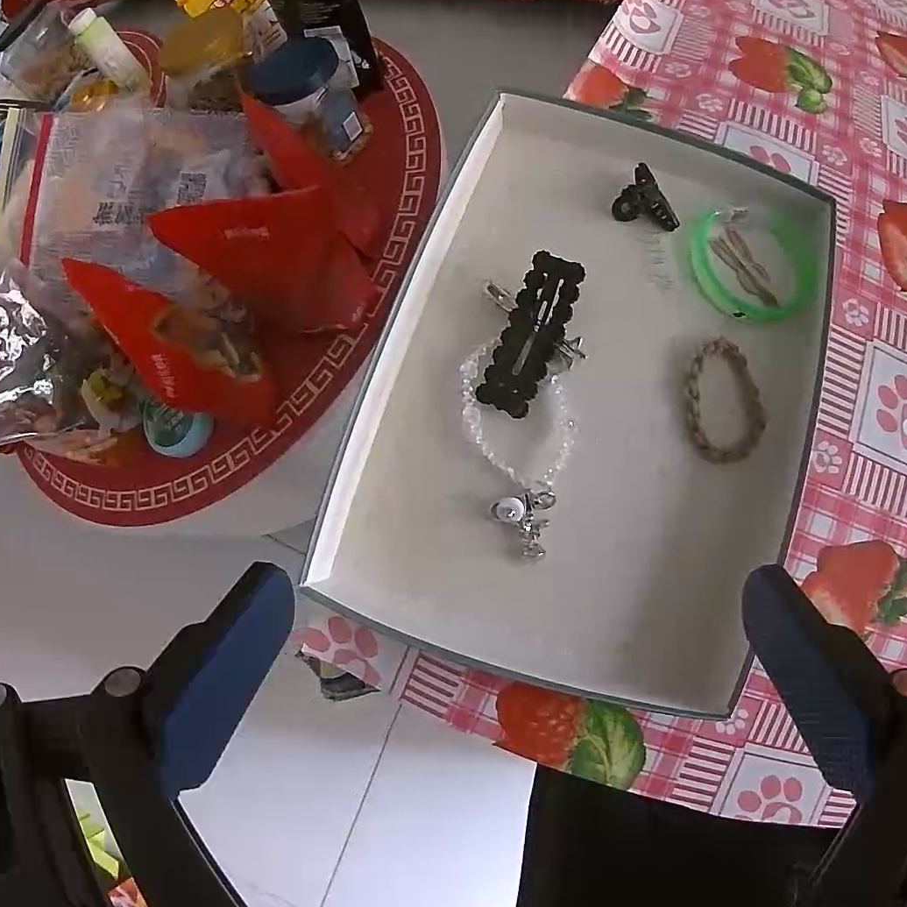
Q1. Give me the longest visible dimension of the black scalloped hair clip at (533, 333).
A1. 8.0 cm

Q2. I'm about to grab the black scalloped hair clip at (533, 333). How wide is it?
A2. 2.7 cm

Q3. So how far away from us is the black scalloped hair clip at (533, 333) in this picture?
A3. 26.3 cm

